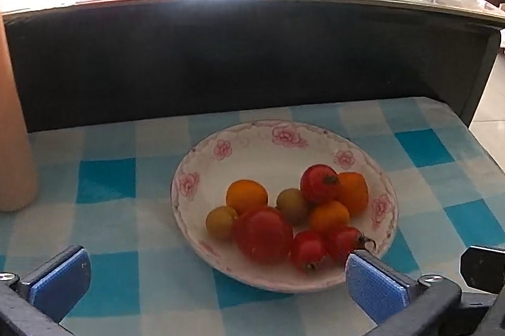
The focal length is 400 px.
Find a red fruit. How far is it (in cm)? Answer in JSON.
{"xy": [319, 182], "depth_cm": 29.6}
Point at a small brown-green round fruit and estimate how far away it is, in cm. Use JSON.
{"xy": [292, 204], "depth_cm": 31.8}
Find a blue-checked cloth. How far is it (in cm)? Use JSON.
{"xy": [154, 303], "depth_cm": 27.7}
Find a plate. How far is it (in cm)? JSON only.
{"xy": [271, 153], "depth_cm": 38.3}
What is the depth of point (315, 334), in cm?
26.1
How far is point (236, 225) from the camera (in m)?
0.292
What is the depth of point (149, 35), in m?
0.361
